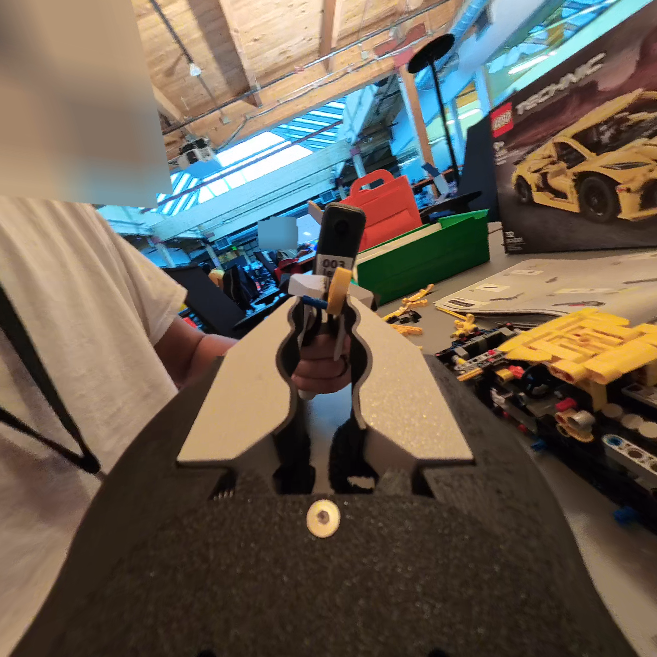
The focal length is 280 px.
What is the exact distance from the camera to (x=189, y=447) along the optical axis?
6.6 cm

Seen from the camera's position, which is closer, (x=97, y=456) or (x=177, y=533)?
(x=177, y=533)

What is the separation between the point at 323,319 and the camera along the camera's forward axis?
0.851 ft

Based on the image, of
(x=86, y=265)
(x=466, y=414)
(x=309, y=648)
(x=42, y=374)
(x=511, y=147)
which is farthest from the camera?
(x=511, y=147)

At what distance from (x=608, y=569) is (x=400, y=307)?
1.352ft

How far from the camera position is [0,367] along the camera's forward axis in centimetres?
19.5

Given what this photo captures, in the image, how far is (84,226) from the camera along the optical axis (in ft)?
0.993

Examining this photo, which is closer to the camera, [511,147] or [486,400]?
[486,400]

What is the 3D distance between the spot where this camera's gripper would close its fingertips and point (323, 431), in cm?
17.6

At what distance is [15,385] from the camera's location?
0.199m

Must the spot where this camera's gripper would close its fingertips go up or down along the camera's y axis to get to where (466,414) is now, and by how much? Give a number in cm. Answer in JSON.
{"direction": "down", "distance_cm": 3.8}

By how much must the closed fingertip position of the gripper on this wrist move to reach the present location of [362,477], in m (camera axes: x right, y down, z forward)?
(0.027, 0.130, 0.060)

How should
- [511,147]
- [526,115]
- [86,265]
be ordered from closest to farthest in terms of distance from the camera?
[86,265] → [526,115] → [511,147]

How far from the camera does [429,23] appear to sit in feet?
13.437

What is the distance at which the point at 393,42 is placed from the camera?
424.2 centimetres

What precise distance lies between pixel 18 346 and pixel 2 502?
103 millimetres

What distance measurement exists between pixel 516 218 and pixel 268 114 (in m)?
5.478

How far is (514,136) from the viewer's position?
0.463 m

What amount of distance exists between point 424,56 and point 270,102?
3057 millimetres

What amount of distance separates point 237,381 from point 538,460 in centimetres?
19.4

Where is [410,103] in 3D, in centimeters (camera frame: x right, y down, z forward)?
(130.9, -360.5, 442.3)

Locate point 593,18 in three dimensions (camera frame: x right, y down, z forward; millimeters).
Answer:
(3193, -3742, 3325)

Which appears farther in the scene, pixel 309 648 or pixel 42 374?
pixel 42 374

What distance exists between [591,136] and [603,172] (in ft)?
0.166

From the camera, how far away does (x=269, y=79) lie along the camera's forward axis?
14.220 ft

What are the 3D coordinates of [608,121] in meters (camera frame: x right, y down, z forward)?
(0.354, -0.262, 0.349)

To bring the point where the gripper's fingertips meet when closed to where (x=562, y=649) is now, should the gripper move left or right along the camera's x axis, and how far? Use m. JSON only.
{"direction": "right", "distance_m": 0.032}
